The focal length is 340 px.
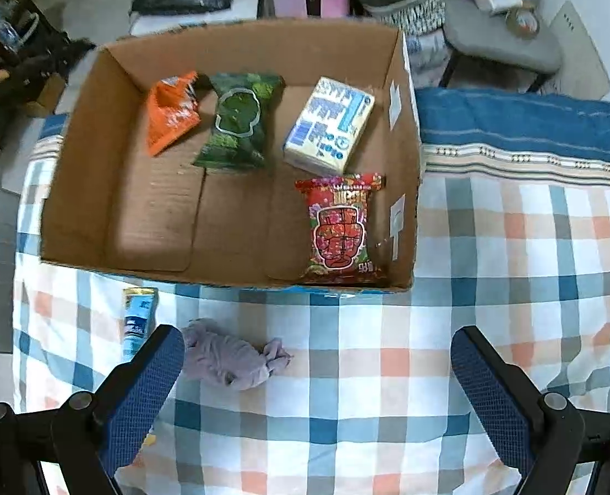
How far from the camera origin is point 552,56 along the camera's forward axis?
694 millimetres

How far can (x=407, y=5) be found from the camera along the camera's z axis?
72.6cm

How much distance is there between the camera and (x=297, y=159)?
1.066ft

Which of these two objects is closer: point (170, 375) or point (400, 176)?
point (170, 375)

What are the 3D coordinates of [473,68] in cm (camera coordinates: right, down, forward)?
(64.3, -68.4, 105.4)

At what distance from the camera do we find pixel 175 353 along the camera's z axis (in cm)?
10.6

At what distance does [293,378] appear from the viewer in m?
0.317

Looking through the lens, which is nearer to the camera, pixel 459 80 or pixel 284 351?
pixel 284 351

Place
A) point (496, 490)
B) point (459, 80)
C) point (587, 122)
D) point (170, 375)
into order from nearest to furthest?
point (170, 375) < point (496, 490) < point (587, 122) < point (459, 80)

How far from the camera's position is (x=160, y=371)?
0.094 metres

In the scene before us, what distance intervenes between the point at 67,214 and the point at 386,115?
0.356 meters

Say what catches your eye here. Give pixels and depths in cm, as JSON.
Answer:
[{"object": "cardboard box", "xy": [69, 185], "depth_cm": 28.3}, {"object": "crumpled lilac cloth", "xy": [231, 355], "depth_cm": 29.4}, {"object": "orange packet", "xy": [170, 110], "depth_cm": 32.8}, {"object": "green packet", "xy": [239, 121], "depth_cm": 32.5}, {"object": "blue-white sachet", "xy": [139, 319], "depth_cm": 32.6}, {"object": "white-blue pack", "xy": [330, 124], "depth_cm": 30.7}]

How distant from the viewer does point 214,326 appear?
13.06 inches

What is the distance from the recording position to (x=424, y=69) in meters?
0.932

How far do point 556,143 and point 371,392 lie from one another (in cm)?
38.1

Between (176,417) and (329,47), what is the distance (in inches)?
16.45

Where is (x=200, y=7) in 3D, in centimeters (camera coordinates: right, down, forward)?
(-30.6, -67.6, 75.3)

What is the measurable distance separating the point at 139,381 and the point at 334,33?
1.072 ft
